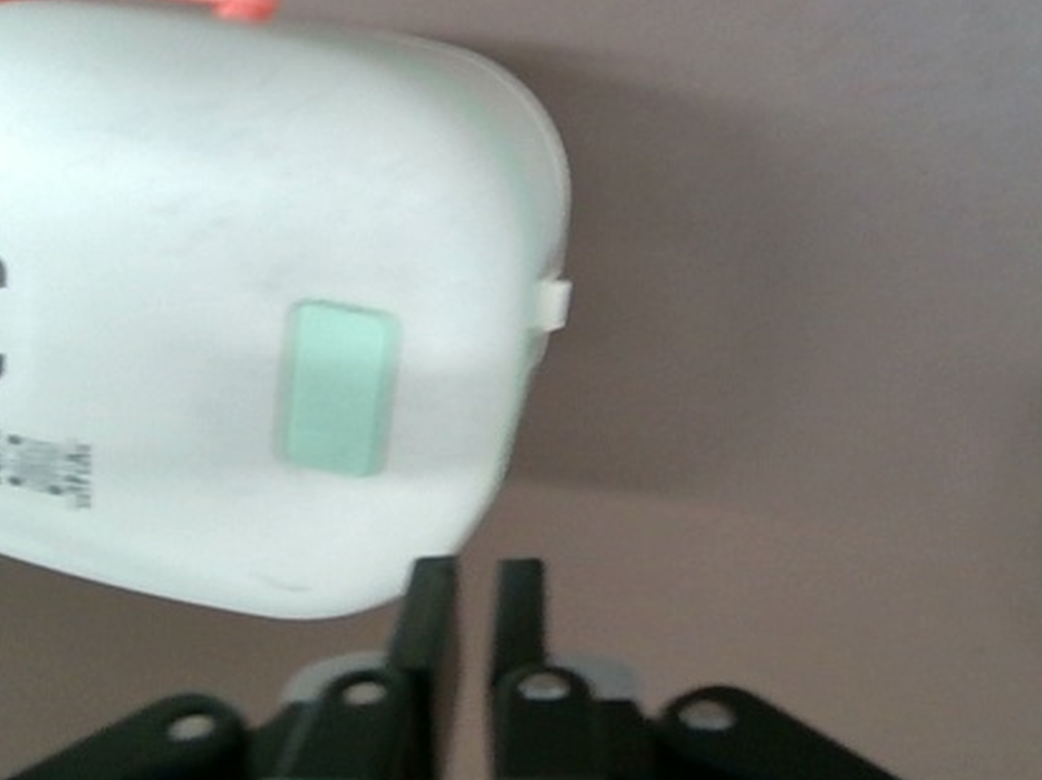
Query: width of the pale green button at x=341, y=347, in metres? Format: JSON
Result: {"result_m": 0.027}
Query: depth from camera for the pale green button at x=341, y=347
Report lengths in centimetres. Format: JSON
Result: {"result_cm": 23.7}
